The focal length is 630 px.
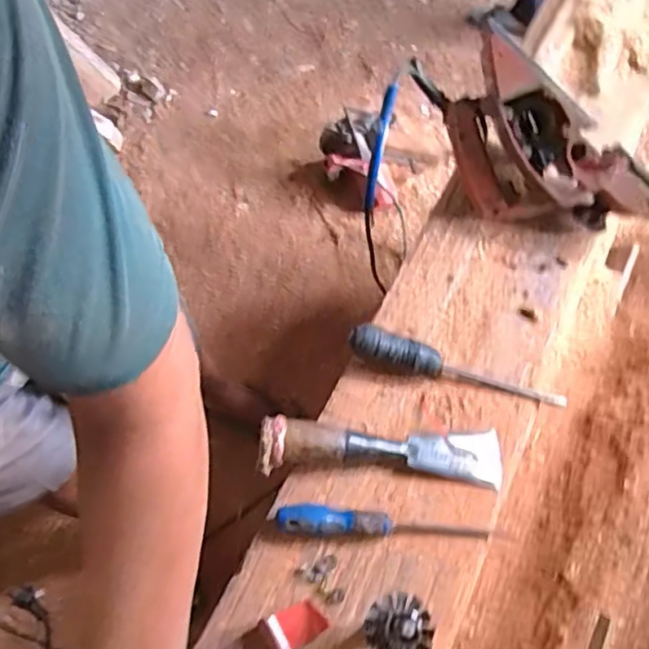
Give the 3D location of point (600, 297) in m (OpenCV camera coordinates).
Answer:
(0.428, -0.042, 0.983)

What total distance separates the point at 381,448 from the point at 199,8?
1834mm

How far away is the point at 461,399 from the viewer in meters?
0.66

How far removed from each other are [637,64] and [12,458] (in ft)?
3.20

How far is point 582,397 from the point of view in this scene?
0.87 m

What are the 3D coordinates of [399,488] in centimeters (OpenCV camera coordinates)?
(7.3, 16.1, 62.2)

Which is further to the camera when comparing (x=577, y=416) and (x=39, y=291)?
(x=577, y=416)

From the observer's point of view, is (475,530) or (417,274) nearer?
(475,530)

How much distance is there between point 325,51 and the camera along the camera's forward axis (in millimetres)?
1877

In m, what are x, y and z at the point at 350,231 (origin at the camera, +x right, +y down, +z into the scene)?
(0.062, -0.224, 1.534)

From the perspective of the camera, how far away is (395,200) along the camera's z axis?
1.52 metres

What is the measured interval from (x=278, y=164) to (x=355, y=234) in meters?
0.31

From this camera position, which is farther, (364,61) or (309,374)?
(364,61)

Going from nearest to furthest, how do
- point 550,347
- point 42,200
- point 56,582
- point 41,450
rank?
point 42,200 < point 550,347 < point 41,450 < point 56,582

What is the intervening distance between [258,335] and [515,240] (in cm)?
80.8

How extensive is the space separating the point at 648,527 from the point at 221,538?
748mm

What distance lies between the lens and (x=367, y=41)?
1.91m

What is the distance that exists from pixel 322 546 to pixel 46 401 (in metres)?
0.44

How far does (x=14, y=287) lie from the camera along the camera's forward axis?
24.7cm

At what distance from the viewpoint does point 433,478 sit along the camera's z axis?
0.63 metres

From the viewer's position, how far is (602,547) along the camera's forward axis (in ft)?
2.42

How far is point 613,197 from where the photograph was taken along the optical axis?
708 millimetres

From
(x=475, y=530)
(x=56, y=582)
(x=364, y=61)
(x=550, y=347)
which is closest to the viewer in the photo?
(x=475, y=530)
